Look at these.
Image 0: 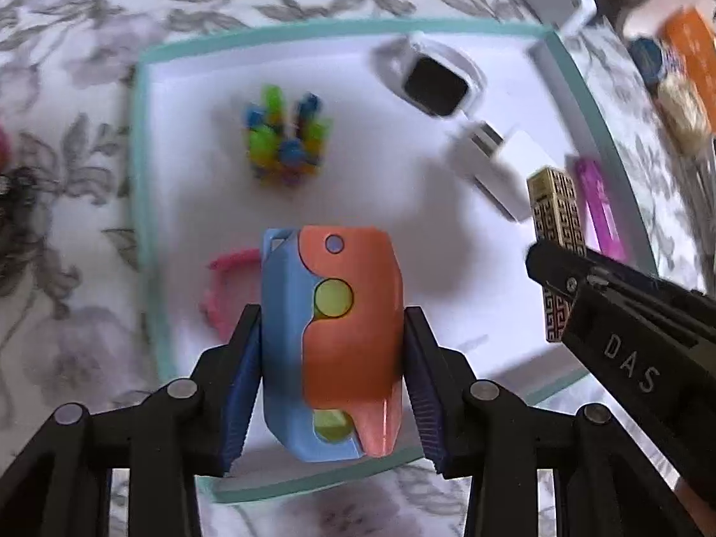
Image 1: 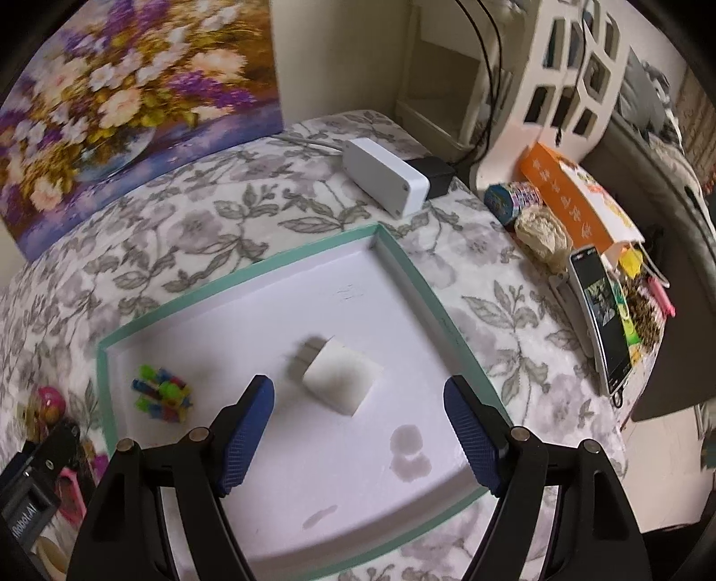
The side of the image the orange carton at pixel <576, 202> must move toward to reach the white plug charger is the left.
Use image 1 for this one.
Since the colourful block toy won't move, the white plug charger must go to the left in the image to meet it.
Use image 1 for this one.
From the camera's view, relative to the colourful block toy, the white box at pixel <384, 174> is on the right.
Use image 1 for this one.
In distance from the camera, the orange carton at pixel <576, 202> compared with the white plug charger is farther.
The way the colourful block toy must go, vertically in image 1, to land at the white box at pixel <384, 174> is up.
